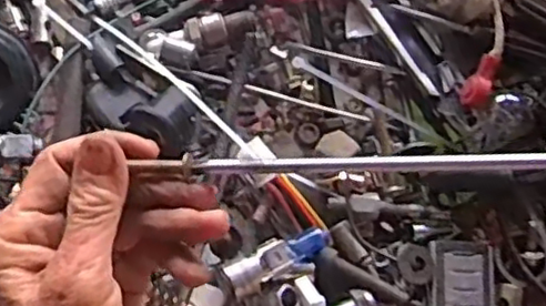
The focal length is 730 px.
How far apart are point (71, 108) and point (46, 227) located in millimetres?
104

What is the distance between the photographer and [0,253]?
0.28 metres

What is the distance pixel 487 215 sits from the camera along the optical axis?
39.5cm

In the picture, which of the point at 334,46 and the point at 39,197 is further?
the point at 334,46

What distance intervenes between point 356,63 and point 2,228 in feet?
0.69

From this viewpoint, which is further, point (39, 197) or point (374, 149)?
point (374, 149)

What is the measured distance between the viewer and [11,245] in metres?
0.28

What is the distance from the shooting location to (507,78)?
40.0 centimetres

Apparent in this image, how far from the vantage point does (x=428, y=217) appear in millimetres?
391

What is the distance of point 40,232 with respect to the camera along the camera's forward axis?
29.2 cm

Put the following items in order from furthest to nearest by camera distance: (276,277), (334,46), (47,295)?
(334,46) → (276,277) → (47,295)

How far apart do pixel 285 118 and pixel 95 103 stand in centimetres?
10.4

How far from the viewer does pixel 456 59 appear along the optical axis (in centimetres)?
40.4

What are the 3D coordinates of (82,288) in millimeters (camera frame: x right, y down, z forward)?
(-71, 51, 269)

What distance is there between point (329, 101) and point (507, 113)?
9.3 cm

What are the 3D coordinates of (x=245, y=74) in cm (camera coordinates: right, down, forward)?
(-1.5, -4.3, 40.1)

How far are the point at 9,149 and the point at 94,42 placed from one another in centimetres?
7.9

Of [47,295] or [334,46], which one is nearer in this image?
[47,295]

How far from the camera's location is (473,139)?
40.0cm

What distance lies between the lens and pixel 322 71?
404 mm

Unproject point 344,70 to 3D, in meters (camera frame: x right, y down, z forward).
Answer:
(0.040, -0.047, 0.413)

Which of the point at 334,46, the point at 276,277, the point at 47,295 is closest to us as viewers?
the point at 47,295

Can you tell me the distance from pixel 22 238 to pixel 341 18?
0.709ft
